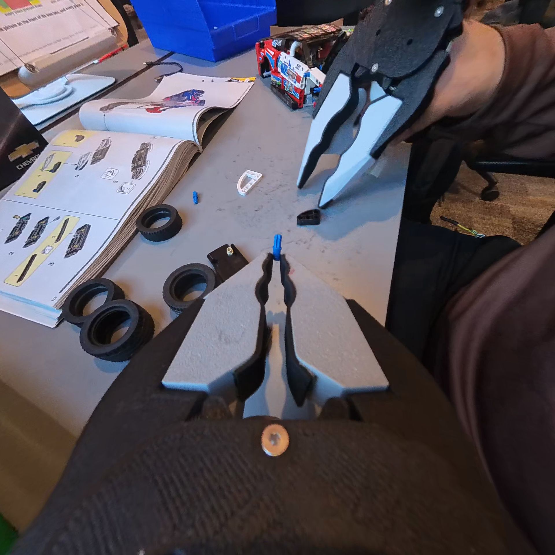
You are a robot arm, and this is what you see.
**What depth would a depth sensor at the camera report for the open instruction booklet at [90, 195]?
A. 0.26 m
B. 0.15 m
C. 0.09 m**
A

**Check: the grey table at [270, 144] nearer than 0.2 m to camera?
A. Yes
B. No**
B

**Between the point at [50, 469] and the point at [494, 161], which is further from where the shot was taken?
A. the point at [50, 469]
B. the point at [494, 161]**
B

**What's the depth to the point at [209, 180]?
A. 0.08 m
B. 0.29 m
C. 0.15 m**
B

